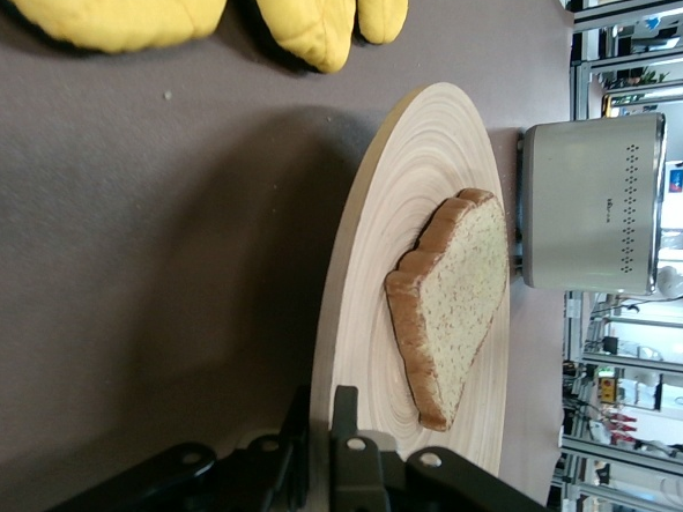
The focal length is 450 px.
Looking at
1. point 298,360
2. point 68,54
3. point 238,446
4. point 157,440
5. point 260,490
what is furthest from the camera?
point 298,360

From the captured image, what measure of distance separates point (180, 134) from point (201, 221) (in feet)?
0.105

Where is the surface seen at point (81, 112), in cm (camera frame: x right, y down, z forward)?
(-7.6, -4.2, 13.2)

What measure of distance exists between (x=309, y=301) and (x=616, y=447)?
5.134 ft

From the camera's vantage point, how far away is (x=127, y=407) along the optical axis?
0.146m

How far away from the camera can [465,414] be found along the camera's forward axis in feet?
1.018

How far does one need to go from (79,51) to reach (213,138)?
0.052m

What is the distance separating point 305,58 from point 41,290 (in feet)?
0.462

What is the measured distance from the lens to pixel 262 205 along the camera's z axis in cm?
19.8

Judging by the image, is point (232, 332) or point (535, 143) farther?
point (535, 143)

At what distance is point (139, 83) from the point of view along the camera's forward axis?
0.147m

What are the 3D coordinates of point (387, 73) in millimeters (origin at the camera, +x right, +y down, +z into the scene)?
(31, -121, 296)

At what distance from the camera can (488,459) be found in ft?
1.105

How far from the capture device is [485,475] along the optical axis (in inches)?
4.07

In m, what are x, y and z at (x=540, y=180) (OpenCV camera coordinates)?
(0.278, -0.105, 0.618)

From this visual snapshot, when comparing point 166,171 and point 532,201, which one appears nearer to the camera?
point 166,171

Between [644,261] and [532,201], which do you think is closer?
[644,261]

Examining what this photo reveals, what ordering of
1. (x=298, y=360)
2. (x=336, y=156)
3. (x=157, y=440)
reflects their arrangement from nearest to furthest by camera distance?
1. (x=157, y=440)
2. (x=298, y=360)
3. (x=336, y=156)

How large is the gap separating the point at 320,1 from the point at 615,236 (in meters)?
0.534

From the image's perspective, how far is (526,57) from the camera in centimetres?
68.8

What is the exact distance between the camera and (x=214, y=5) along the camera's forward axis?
15.2 centimetres

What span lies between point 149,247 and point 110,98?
4.8 centimetres

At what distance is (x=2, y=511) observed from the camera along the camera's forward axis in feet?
0.387
